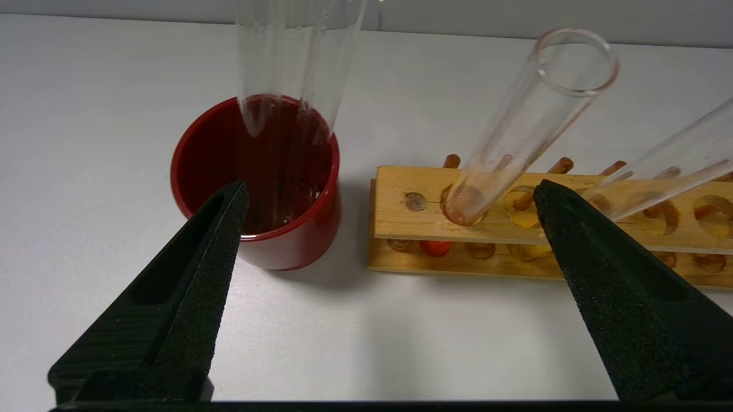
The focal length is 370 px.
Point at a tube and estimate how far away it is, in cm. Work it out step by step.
Location: (688, 161)
Opposite edges: (656, 145), (685, 190)
Apparent size = √((685 - 656)² + (190 - 145)²) = 54 px
Real size ≈ 1.8 cm
Distance from the camera = focal length · real size / apparent size = 370 · 1.8 / 54 = 12.3 cm
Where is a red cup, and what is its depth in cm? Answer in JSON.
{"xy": [281, 249], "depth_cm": 18.3}
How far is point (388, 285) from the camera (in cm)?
24.3
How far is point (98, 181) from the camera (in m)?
0.275
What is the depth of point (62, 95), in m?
0.308
